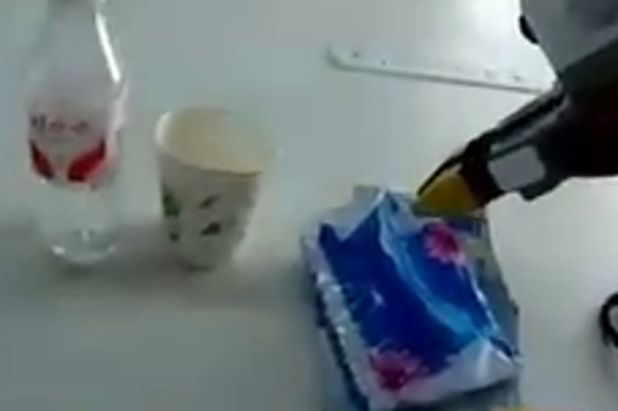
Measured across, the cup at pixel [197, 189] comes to 0.056 metres.
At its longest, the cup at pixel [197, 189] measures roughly 0.094 metres.
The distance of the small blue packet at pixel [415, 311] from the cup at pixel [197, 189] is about 0.135 metres.
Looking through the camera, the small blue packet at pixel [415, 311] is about 0.303 metres away.
